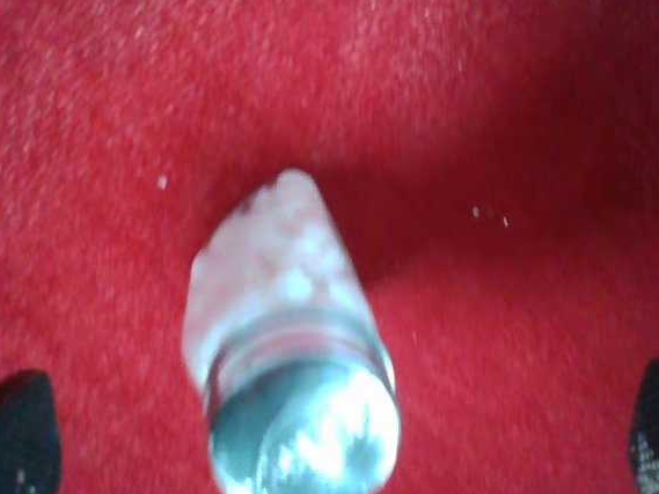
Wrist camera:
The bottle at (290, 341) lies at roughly 11.8 centimeters from the camera.
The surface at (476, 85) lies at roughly 17.3 centimeters from the camera.
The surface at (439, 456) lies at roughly 20.9 centimeters from the camera.
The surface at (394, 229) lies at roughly 18.3 centimeters from the camera.
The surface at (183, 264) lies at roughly 17.8 centimeters from the camera.
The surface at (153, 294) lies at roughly 17.9 centimeters from the camera.
